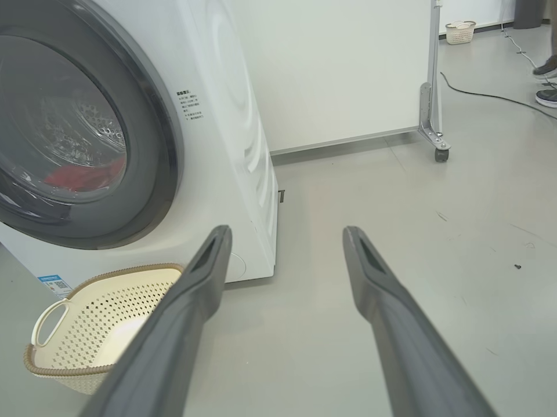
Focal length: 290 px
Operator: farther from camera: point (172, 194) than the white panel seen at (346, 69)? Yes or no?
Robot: No
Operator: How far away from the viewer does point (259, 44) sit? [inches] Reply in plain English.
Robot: Measured from the camera, point (259, 44) is 32.5 in away.
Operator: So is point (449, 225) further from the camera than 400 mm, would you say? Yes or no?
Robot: Yes
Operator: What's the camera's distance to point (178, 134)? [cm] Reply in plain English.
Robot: Point (178, 134) has a depth from the camera of 43.8 cm.
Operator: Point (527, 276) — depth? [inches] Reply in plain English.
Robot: Point (527, 276) has a depth from the camera of 19.6 in.
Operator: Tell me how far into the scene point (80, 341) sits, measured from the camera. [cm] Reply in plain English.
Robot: Point (80, 341) lies at roughly 52.8 cm from the camera.
